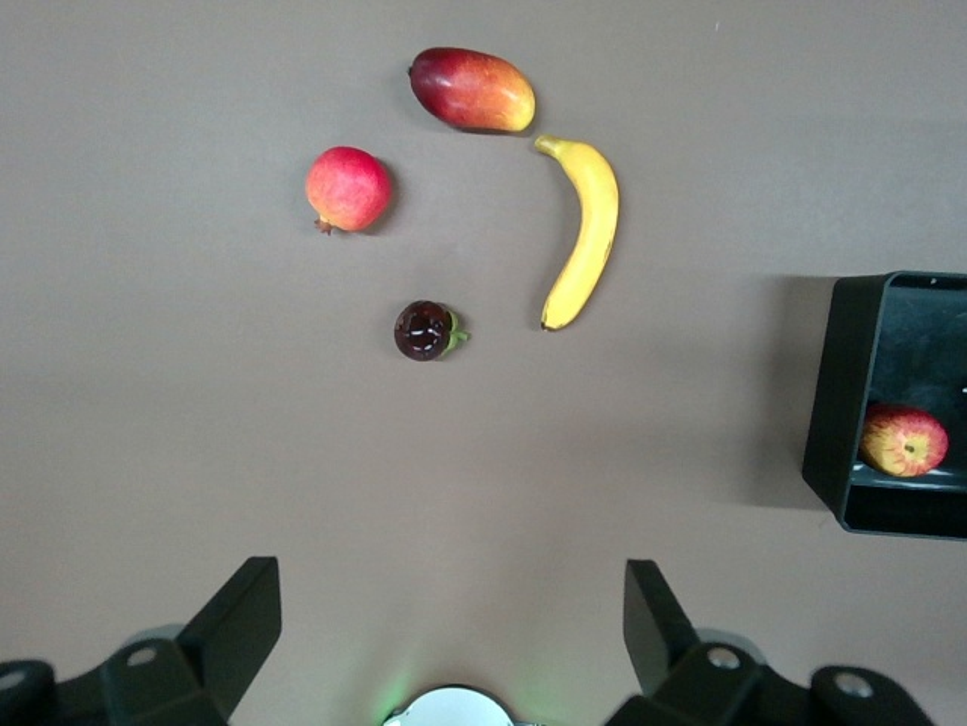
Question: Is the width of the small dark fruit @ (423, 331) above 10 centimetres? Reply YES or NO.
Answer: NO

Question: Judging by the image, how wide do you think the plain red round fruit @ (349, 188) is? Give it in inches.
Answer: Maybe 3.2 inches.

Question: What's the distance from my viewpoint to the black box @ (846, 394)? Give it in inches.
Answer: 21.5 inches from the camera.

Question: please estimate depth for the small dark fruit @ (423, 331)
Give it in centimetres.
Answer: Approximately 58.4 centimetres.

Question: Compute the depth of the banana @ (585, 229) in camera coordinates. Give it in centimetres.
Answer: 56.8 centimetres from the camera.

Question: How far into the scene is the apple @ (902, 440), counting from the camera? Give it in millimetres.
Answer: About 554 millimetres from the camera.

